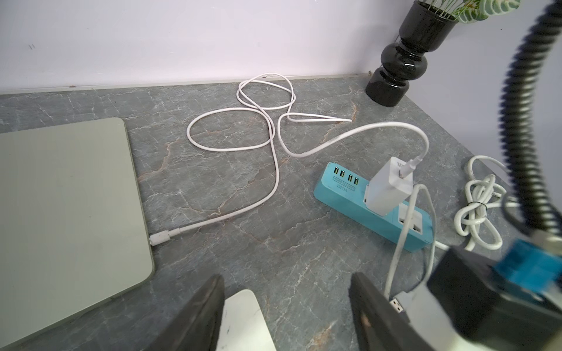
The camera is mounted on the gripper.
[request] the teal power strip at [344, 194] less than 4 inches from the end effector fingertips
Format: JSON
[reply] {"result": false}
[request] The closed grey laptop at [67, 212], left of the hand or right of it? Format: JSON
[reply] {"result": "left"}
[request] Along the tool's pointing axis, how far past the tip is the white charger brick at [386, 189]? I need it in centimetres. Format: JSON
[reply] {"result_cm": 13.8}
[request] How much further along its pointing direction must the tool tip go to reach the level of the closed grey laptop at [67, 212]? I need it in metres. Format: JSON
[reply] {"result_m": 0.093}
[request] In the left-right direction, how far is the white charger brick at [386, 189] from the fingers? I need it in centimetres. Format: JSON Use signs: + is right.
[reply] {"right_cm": 12.3}
